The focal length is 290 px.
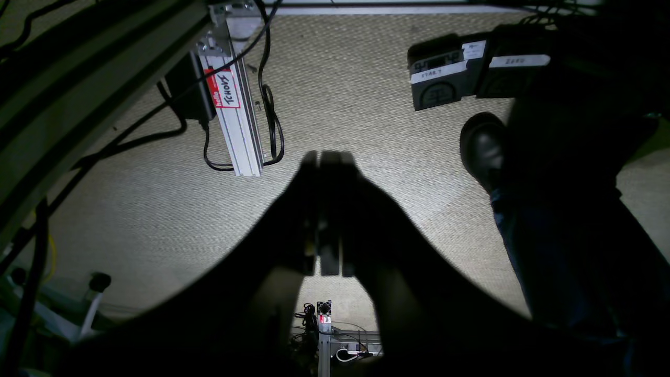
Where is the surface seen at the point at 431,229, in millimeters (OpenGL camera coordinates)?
(324, -136, -976)

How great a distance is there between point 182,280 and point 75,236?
1.387 ft

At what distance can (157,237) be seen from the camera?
1.055 m

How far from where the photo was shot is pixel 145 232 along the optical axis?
3.383ft

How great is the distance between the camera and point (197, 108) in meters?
0.547

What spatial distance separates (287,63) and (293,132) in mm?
170

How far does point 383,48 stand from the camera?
583mm

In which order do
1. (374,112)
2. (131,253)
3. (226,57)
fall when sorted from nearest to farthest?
(226,57) < (374,112) < (131,253)

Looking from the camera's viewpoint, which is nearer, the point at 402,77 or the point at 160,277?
the point at 402,77

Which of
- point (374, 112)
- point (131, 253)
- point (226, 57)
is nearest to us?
point (226, 57)

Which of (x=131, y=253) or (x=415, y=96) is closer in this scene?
(x=415, y=96)

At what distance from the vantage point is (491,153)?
0.632 m

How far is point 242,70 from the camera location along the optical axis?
1.743 ft

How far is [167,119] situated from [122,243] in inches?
25.23

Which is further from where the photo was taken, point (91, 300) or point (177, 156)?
point (91, 300)

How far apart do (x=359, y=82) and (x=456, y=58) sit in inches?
7.87

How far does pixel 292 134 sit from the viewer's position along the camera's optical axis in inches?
28.60

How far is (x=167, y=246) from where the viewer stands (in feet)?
3.577

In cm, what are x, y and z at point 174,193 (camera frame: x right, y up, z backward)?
(-50.5, -1.6, -89.7)

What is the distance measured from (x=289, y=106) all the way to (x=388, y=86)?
229 mm

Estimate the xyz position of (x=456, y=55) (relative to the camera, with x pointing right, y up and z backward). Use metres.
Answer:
(0.221, 0.244, -0.524)

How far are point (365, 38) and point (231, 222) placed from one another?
71.9 centimetres

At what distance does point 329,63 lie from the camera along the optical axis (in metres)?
0.602
